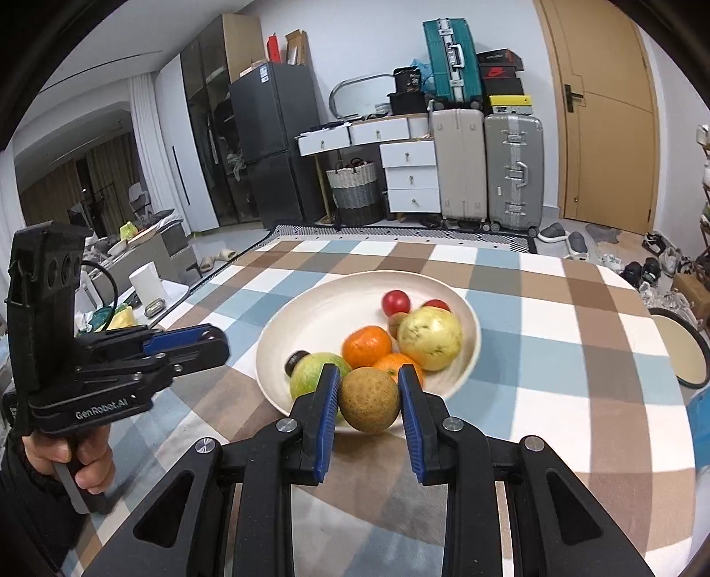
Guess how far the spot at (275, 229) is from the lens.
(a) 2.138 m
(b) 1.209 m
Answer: a
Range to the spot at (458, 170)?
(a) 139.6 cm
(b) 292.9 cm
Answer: a
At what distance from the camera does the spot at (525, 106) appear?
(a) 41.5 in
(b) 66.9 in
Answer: a
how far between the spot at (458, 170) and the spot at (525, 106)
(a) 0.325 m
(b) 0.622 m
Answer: b
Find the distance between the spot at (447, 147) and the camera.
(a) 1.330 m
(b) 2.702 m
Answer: a
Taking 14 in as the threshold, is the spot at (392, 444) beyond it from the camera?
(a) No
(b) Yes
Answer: a
